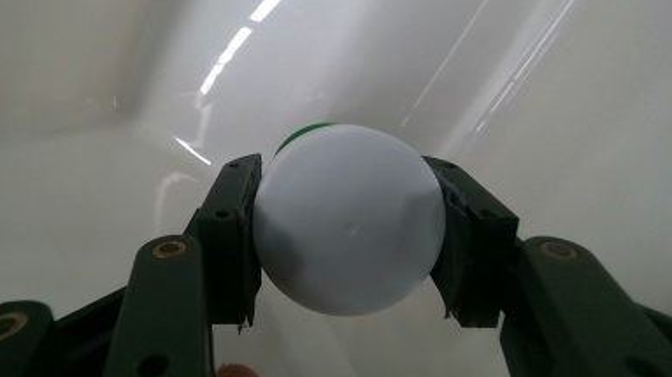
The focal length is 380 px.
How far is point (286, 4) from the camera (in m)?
0.157
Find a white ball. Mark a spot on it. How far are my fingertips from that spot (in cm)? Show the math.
Where the fingertips would meet: pixel (334, 202), depth ≈ 11.2 cm
White ball: pixel (348, 221), depth ≈ 8.7 cm
Forward = object depth - fingertip depth = 8.7 - 11.2 = -2.5 cm
Right of the fingertips ≈ 0.1 cm
Down from the fingertips ≈ 0.3 cm
Distance = sqrt(forward^2 + right^2 + down^2) = sqrt((-2.5)^2 + 0.1^2 + 0.3^2) = 2.5 cm
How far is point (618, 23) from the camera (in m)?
0.151
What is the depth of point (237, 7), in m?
0.158
